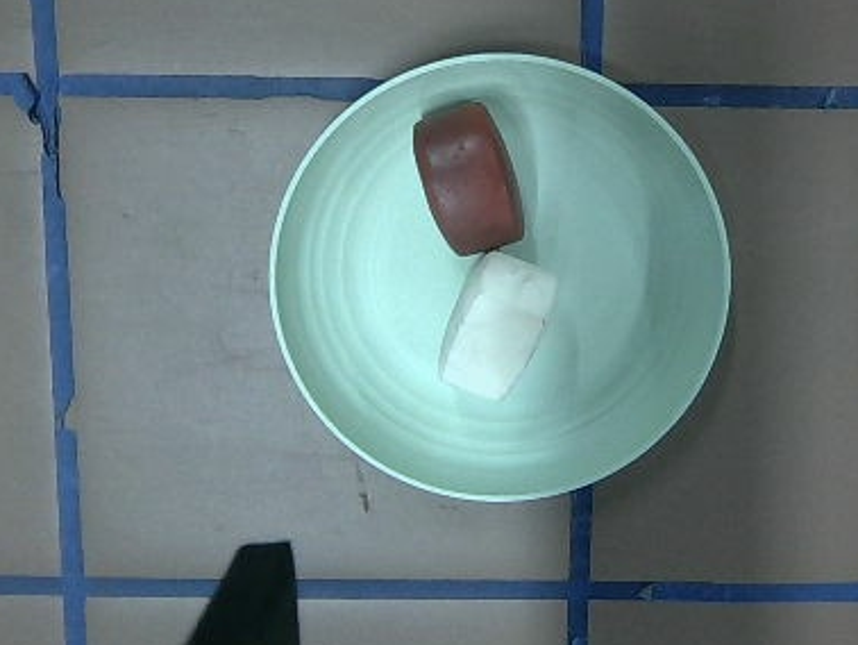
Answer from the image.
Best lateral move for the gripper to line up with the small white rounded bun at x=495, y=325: left.
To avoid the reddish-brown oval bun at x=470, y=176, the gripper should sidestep right.
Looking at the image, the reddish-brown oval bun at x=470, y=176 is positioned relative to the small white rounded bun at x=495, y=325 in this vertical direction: up.
